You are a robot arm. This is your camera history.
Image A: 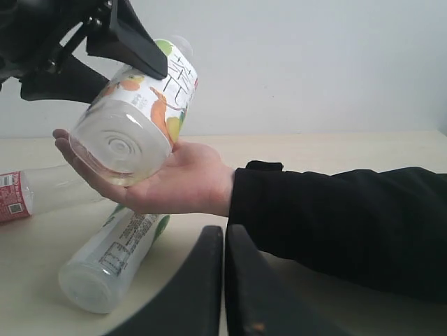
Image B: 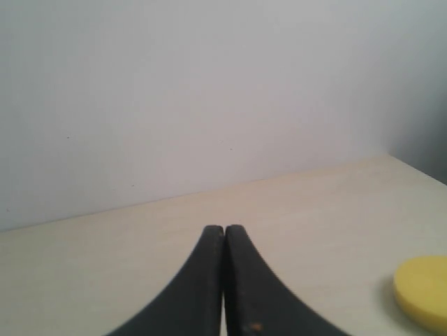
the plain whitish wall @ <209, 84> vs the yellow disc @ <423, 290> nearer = The yellow disc.
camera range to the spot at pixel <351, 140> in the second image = 71.2 centimeters.
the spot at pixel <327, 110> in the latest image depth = 68.0 centimeters.
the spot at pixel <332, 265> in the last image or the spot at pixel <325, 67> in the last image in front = The spot at pixel <332, 265> in the last image.
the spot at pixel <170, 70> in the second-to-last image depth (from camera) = 26.3 centimeters.
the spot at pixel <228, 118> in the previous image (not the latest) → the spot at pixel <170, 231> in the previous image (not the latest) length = 30.4 centimeters.
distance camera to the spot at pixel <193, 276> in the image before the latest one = 8.3 centimeters.
